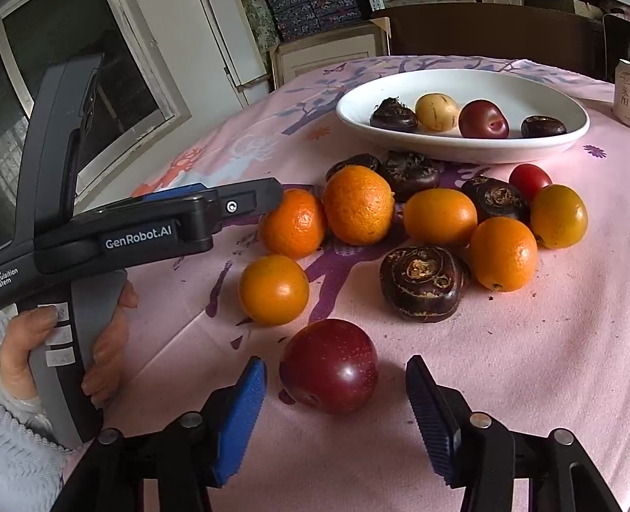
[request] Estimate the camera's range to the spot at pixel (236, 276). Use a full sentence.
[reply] From where the picture was taken, the spot at pixel (236, 276) is about 20.2 centimeters away.
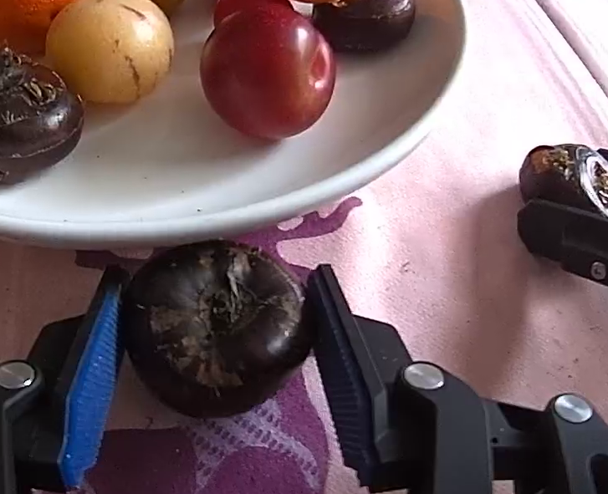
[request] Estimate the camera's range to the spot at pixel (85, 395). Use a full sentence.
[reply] From where the picture was taken, the spot at pixel (85, 395) is about 8.0 centimeters away.
